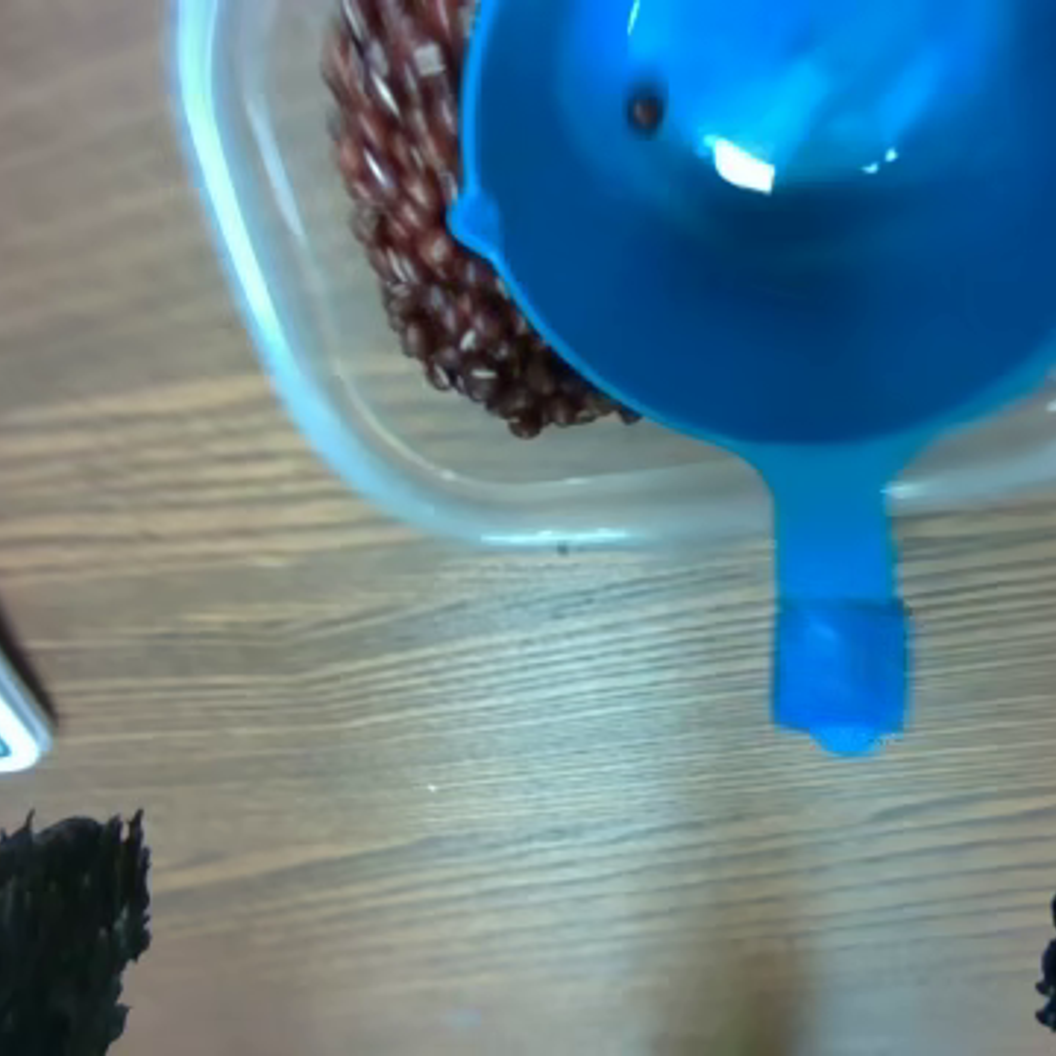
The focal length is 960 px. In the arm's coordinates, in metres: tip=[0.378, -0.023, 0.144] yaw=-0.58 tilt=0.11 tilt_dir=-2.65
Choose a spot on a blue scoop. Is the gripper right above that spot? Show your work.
Blue scoop: pixel (814, 206)
Going straight down, the gripper lands at: (651, 350)
Gap right in the image ≈ 0.029 m
Gap up in the image ≈ 0.041 m
Image right, in the arm's axes = (cos(yaw), sin(yaw)) = (cos(-0.58), sin(-0.58)) = (0.836, -0.548)
Image up, in the arm's axes = (-sin(yaw), cos(yaw)) = (0.548, 0.836)
Move = gap right * image right + gap up * image up = 0.029 * (0.836, -0.548) + 0.041 * (0.548, 0.836) = (0.047, 0.018) m
New position = tip + move = (0.378, -0.023) + (0.047, 0.018) = (0.425, -0.005) m
Length of the move = sqrt(0.047^2 + 0.018^2) = 0.050 m
Lined up (within 0.02 m)? 0.050 >= 0.02, so no
